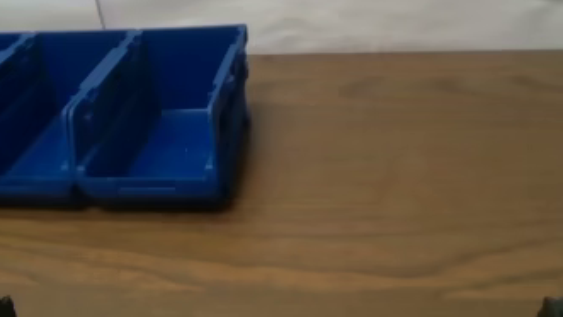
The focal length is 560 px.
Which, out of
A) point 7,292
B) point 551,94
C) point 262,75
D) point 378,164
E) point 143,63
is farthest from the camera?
point 262,75

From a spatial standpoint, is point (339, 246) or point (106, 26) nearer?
point (339, 246)

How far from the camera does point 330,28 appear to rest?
0.603 meters

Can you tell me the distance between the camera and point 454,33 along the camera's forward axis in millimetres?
595

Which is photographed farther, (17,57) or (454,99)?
(454,99)

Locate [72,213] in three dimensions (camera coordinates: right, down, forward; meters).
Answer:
(-0.149, 0.039, 0.400)

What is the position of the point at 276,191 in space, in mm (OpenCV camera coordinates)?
(-4, 24, 410)

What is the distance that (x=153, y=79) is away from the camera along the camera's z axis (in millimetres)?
494

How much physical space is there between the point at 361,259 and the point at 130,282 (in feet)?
0.465

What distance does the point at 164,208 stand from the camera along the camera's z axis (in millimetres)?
401

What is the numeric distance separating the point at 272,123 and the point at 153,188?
0.510 feet

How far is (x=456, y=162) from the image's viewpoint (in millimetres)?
429

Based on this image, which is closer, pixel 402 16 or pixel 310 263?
pixel 310 263

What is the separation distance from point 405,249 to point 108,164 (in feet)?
0.701

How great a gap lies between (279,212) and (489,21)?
13.62 inches

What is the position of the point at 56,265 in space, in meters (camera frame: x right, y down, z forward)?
(-0.143, 0.067, 0.358)

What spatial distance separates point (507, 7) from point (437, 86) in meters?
0.126

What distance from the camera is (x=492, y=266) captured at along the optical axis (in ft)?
1.104

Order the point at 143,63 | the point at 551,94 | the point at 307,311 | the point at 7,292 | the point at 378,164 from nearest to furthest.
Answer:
the point at 307,311
the point at 7,292
the point at 378,164
the point at 143,63
the point at 551,94

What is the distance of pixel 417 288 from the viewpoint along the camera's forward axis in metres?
0.326

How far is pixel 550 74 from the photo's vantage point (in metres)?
0.547

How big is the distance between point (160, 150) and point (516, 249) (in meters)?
0.276

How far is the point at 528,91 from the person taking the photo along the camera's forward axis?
51.8 cm
